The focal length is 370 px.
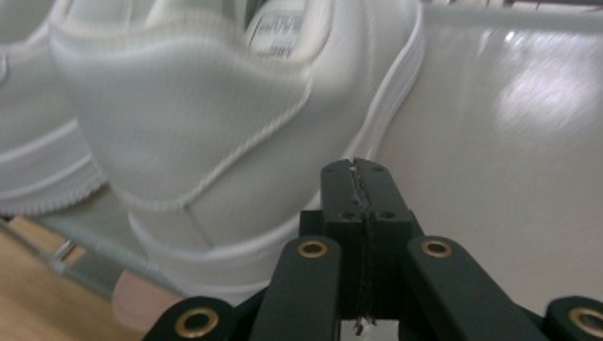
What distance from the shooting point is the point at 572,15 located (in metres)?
0.23

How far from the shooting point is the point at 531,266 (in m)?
0.14

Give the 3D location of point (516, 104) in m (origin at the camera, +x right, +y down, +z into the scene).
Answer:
(0.119, -0.037, 0.194)

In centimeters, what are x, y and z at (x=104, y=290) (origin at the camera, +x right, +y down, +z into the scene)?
(-19.7, 12.0, 37.5)

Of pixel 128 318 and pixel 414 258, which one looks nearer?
pixel 414 258

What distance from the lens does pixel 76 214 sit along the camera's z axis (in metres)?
0.19

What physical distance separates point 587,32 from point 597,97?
64mm

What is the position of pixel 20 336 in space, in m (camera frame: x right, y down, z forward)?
(-0.269, 0.160, 0.364)

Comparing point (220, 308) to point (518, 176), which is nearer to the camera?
point (220, 308)

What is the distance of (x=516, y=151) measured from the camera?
175 millimetres

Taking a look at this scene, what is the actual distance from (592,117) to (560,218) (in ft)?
0.22

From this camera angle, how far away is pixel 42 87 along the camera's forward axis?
0.16m

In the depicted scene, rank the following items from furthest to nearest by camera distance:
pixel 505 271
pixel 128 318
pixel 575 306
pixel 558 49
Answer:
1. pixel 128 318
2. pixel 558 49
3. pixel 505 271
4. pixel 575 306

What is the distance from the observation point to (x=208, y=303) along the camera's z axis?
6.2 centimetres

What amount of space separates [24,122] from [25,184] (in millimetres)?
30

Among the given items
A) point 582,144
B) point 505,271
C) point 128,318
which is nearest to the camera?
point 505,271

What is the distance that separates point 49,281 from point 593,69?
513mm

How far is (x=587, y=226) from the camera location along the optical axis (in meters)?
0.14

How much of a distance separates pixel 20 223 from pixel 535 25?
582mm

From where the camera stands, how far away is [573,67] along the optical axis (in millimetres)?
204

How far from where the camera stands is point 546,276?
5.15 inches

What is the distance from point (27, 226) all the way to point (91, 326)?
19.0cm
